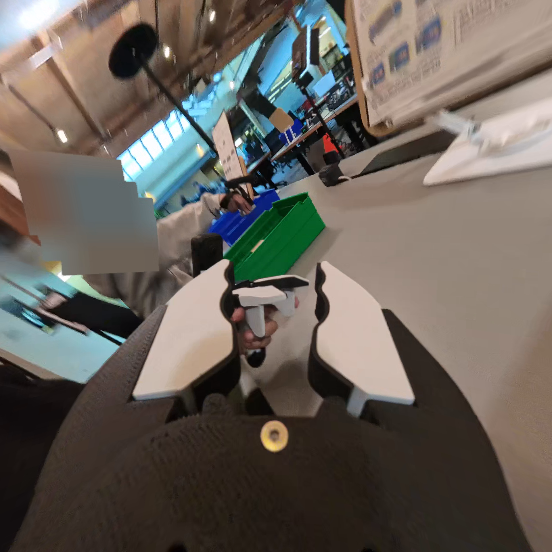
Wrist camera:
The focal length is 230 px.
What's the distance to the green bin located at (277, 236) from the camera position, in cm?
53.6 centimetres.
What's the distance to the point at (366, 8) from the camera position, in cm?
34.9 centimetres.
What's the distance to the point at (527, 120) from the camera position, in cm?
36.0 centimetres.
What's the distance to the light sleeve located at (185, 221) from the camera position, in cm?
96.3 centimetres.
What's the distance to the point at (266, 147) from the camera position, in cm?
499.9 centimetres.
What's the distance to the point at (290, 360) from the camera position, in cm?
36.1 centimetres.
